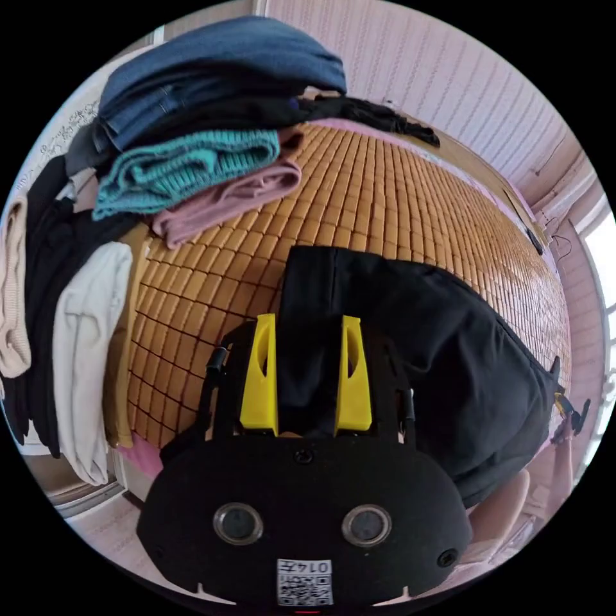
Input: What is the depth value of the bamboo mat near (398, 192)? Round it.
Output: 28cm
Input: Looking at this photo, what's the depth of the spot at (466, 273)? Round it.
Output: 24cm
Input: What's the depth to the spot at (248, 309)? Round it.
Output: 19cm
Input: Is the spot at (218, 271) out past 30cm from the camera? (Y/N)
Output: N
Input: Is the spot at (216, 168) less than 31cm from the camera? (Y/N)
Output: Y
